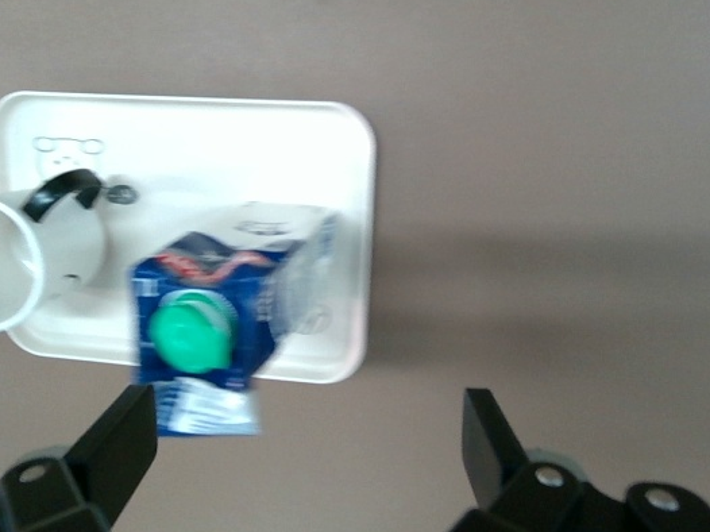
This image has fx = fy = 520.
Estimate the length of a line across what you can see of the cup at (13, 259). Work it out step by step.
Real span ≈ 8.8 cm
Endpoints: (0, 194), (26, 317)
Apparent span = √((26 − 0)² + (317 − 194)²) = 126 px
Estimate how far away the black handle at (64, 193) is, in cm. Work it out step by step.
Real span ≈ 5.3 cm
Endpoints: (24, 204), (101, 184)
Apparent span = √((101 − 24)² + (204 − 184)²) = 80 px
Distance = focal length × real span / apparent span = 520 × 5.3 / 80 = 34.5 cm
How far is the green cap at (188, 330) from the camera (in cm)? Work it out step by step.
Real span ≈ 3.6 cm
Endpoints: (149, 326), (233, 336)
Apparent span = √((233 − 149)² + (336 − 326)²) = 85 px
Distance = focal length × real span / apparent span = 520 × 3.6 / 85 = 22.0 cm
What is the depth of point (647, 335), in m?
0.390
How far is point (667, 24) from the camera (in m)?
0.356
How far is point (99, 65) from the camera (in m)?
0.407
